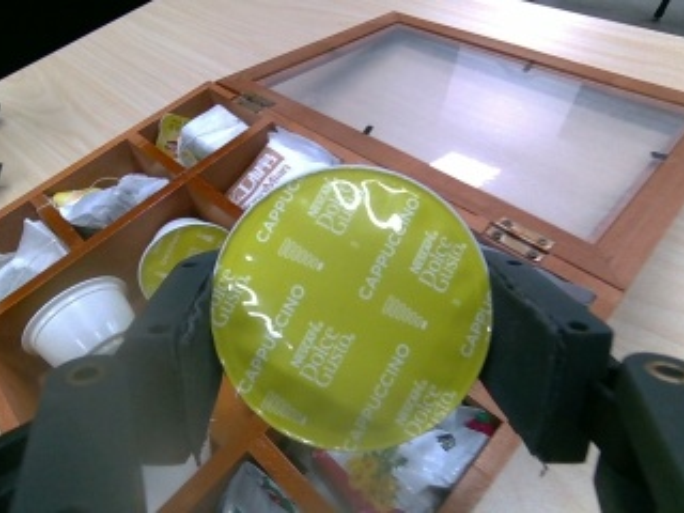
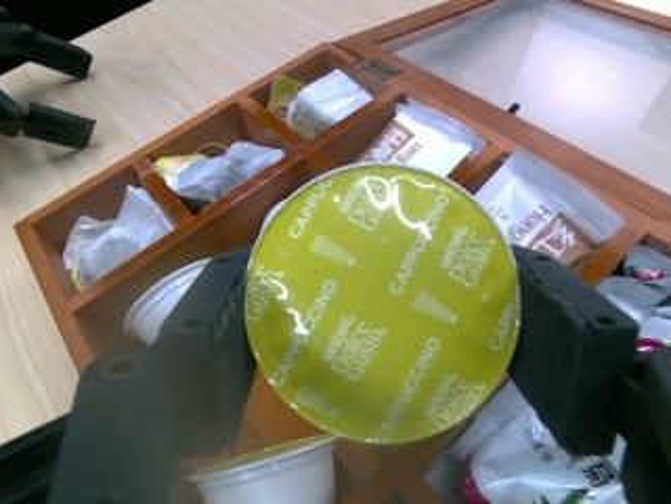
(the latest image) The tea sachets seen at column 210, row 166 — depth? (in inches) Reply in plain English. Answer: Measured from the camera, the tea sachets seen at column 210, row 166 are 8.5 inches away.
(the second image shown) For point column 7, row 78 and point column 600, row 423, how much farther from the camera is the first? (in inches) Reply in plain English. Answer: How much farther point column 7, row 78 is than point column 600, row 423 from the camera: 12.7 inches.
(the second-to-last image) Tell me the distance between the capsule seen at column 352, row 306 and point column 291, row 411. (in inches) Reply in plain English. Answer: As the crow flies, the capsule seen at column 352, row 306 to point column 291, row 411 is 0.9 inches.
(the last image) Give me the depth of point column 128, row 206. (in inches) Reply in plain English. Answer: The estimated depth of point column 128, row 206 from the camera is 8.6 inches.
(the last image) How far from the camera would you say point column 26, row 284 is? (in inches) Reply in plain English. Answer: The depth at point column 26, row 284 is 10.3 inches.
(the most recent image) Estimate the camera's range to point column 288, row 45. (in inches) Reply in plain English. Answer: As far as I can tell, point column 288, row 45 is 14.4 inches from the camera.
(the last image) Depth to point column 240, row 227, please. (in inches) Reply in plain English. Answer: The camera is separated from point column 240, row 227 by 8.4 inches.
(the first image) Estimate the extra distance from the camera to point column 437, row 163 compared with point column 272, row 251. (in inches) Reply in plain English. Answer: From the viewpoint, point column 437, row 163 is farther than point column 272, row 251 by approximately 8.2 inches.
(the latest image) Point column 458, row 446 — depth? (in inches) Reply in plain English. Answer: The depth at point column 458, row 446 is 5.9 inches.
